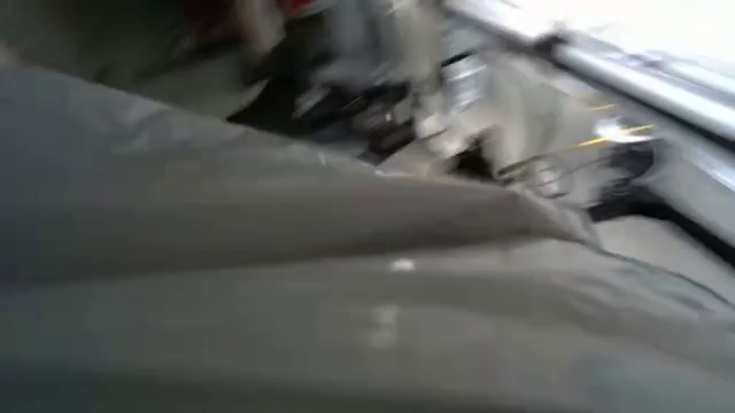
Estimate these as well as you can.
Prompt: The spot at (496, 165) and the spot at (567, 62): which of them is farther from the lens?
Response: The spot at (567, 62) is the farther one.

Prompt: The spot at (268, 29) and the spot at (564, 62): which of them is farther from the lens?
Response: The spot at (268, 29) is the farther one.

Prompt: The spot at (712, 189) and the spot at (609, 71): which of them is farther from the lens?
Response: The spot at (712, 189) is the farther one.

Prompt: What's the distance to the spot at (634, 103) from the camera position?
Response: 1.39m from the camera.

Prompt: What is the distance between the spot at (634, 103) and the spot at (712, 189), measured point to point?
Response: ~1.02m

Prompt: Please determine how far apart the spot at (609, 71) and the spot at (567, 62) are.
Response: The distance is about 0.22m.

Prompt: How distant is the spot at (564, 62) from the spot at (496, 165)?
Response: Estimated: 1.66m.

